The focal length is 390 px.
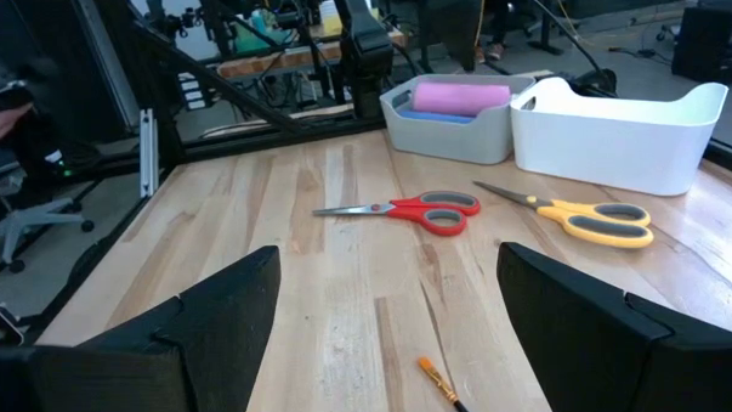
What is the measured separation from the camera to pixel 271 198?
1.770 ft

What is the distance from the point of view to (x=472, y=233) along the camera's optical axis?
1.332ft

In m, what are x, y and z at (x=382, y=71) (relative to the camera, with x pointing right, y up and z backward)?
(0.028, 0.226, -0.658)

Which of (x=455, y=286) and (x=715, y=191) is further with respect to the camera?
(x=715, y=191)

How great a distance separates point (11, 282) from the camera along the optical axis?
205.4 cm

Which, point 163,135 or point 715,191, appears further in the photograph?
point 163,135

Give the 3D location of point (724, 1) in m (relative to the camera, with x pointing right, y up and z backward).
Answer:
(2.380, 1.355, -2.616)

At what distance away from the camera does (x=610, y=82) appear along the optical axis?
2.223ft

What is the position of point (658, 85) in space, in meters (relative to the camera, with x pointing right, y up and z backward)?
(2.190, 0.900, -2.935)

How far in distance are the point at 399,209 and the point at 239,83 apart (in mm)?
1414

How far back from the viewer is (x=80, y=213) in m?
2.725

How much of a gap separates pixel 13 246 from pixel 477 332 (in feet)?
9.408

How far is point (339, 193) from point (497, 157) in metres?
0.212

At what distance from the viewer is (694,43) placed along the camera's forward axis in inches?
110.74

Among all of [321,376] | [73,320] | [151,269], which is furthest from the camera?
[151,269]

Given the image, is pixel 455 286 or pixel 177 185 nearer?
pixel 455 286

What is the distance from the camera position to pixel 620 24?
14.380 feet

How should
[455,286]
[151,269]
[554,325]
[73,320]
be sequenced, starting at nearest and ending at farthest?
[554,325] → [455,286] → [73,320] → [151,269]

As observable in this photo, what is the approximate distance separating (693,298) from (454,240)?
0.191 meters

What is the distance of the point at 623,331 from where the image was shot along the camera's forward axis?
65mm

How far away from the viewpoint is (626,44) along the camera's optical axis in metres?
3.807

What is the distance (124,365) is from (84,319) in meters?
0.426

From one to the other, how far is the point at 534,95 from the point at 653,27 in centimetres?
462.4
